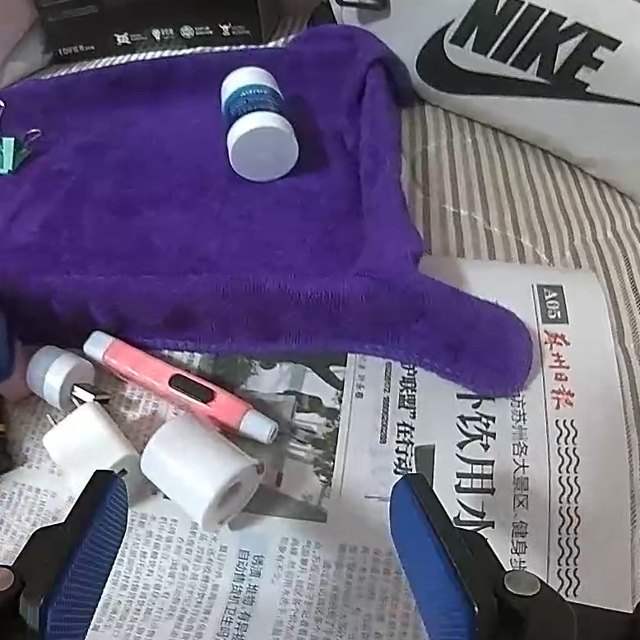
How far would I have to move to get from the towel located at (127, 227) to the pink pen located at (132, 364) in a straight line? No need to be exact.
Roughly 94 millimetres.
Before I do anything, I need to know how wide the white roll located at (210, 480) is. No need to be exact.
It measures about 27 millimetres.
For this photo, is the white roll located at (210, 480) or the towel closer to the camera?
The white roll, by the look of it.
